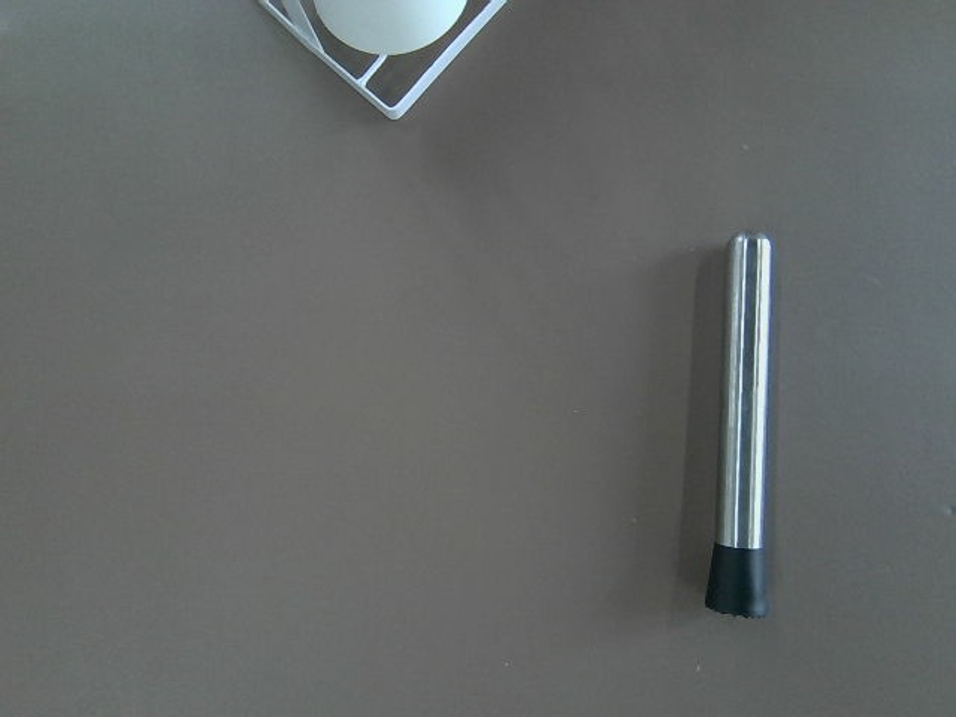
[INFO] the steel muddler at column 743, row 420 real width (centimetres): 2.5
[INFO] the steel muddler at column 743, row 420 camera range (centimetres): 38.1
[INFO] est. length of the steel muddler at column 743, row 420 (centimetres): 21.0
